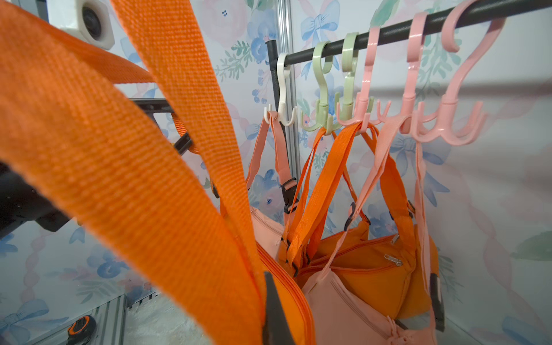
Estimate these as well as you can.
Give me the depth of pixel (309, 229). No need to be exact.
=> 32 cm
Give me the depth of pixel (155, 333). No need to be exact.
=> 53 cm
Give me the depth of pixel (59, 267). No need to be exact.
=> 55 cm
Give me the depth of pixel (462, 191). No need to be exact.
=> 38 cm
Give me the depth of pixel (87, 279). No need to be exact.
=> 59 cm
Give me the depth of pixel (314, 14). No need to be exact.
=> 55 cm
